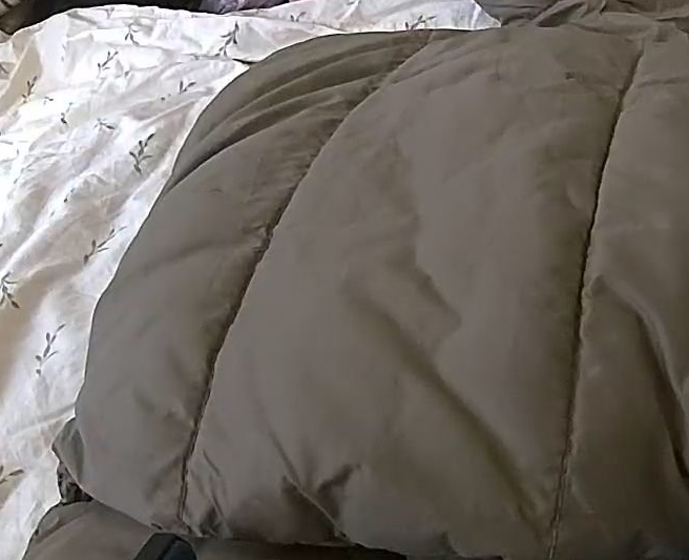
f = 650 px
How far away from the viewer does the spot at (330, 169) sit? 160 millimetres.
Which is the closer of the two, the spot at (491, 139) or the spot at (536, 255)? The spot at (536, 255).
From this vantage point, how far off is the spot at (305, 428)? 111 millimetres.
Compute the depth of the spot at (271, 278) in camera coordinates. 138 millimetres.
What is the distance between the spot at (679, 491) and the spot at (584, 536), measured point to point? 20 millimetres.
What depth does the camera see the spot at (584, 536) at? 93 millimetres.
